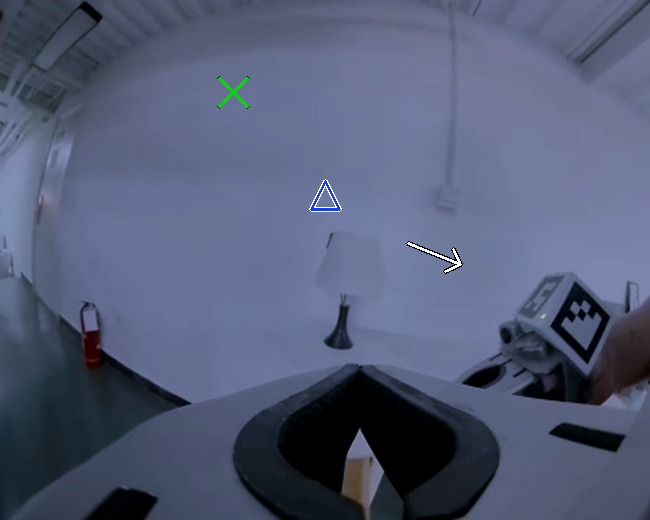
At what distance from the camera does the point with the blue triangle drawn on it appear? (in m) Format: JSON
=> {"answer_m": 0.873}
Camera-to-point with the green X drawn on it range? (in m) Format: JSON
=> {"answer_m": 0.943}
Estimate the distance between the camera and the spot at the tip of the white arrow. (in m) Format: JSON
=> {"answer_m": 0.782}
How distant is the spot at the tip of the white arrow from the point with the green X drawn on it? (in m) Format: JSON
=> {"answer_m": 1.375}
